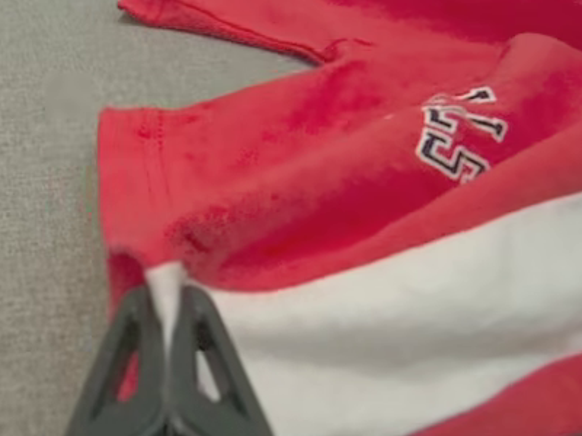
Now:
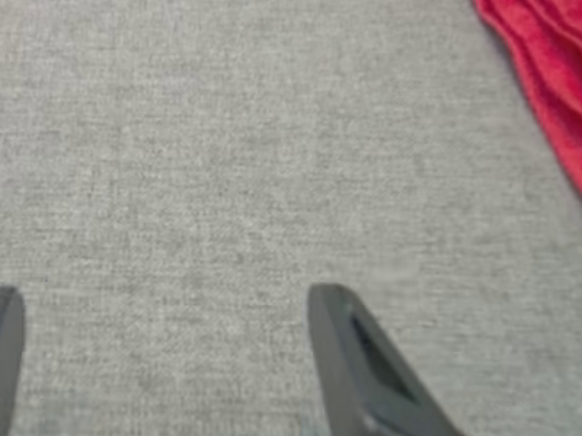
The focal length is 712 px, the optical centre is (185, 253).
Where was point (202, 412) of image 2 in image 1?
out of view
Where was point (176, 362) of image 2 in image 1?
out of view
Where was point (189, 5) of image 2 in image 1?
out of view
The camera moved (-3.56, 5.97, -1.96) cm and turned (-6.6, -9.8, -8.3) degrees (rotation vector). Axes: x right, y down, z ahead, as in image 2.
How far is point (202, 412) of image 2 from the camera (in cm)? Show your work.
Match in image 1: out of view, so can't triangulate
Estimated depth ≈ 12.7 cm
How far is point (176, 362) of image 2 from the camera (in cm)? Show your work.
Match in image 1: out of view, so can't triangulate
Estimated depth ≈ 13.2 cm
